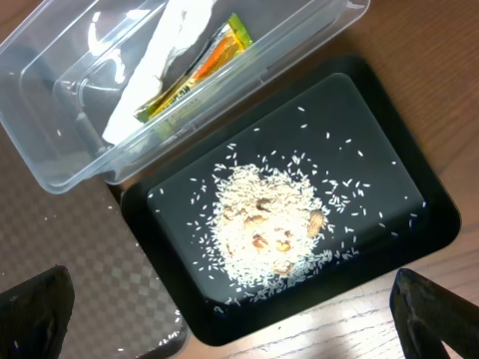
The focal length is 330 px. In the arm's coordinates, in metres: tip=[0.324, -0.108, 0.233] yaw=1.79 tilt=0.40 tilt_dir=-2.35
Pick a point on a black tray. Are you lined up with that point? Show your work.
Black tray: at (335, 101)
Going straight down, the gripper lands at: (281, 190)
Error right in the picture ≈ 0.049 m
Error up in the picture ≈ 0.087 m
Picture right, in the arm's axes = (cos(yaw), sin(yaw)) = (cos(1.79), sin(1.79)) = (-0.217, 0.976)
Picture up, in the arm's axes = (-sin(yaw), cos(yaw)) = (-0.976, -0.217)
Move = error right · picture right + error up · picture up = 0.049 · (-0.217, 0.976) + 0.087 · (-0.976, -0.217) = (-0.096, 0.029) m
New position = tip + move = (0.324, -0.108) + (-0.096, 0.029) = (0.228, -0.079) m
Length of the move = √((-0.096)² + 0.029²) = 0.100 m
Lined up (within 0.02 m)? 0.100 ≥ 0.02, so no
